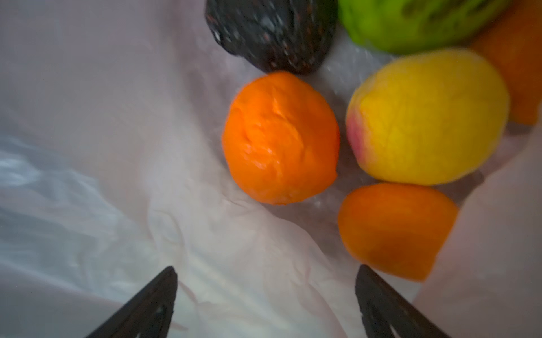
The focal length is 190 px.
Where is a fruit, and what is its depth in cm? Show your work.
Position in the image: (428, 111)
Opposite edges: (415, 55), (440, 183)
Size in the image = √((440 − 415)² + (183 − 55)²) = 130 px
True size ≈ 5.8 cm
Depth = focal length × true size / size in the image = 190 × 5.8 / 130 = 8.5 cm
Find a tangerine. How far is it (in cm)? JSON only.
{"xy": [396, 220], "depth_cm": 9.5}
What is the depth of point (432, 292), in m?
0.137
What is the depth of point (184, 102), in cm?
17.3
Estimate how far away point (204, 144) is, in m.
0.174
